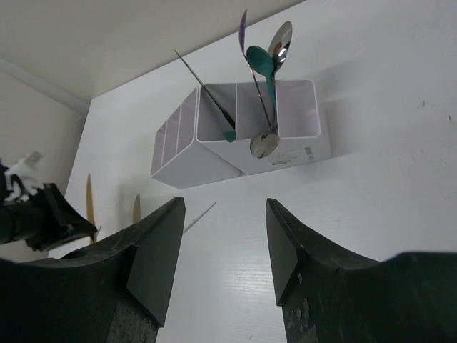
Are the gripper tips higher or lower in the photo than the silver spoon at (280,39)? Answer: lower
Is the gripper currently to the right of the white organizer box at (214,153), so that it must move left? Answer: yes
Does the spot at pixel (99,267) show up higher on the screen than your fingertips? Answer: no
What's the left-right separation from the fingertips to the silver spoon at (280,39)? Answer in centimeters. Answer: right 6.4 cm
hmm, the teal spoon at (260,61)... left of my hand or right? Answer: right
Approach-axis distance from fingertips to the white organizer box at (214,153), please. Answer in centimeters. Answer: 18.7 cm
